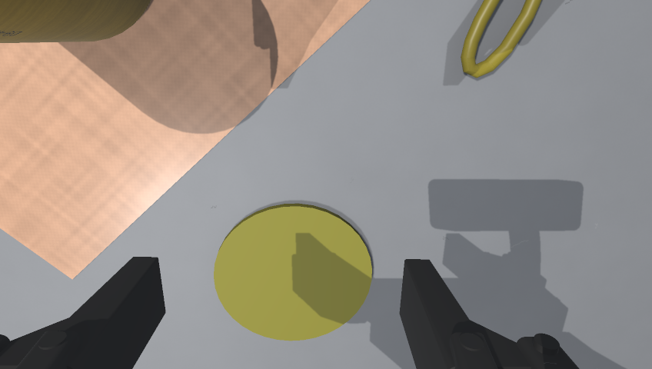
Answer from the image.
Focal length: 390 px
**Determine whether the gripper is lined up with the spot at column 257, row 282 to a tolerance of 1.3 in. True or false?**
False

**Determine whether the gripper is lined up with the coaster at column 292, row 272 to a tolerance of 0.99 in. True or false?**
False

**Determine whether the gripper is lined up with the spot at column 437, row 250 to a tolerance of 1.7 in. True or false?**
False

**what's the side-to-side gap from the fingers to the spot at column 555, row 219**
I'd say 15.2 cm right.

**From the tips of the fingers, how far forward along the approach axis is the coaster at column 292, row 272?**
That'd be 10.0 cm.

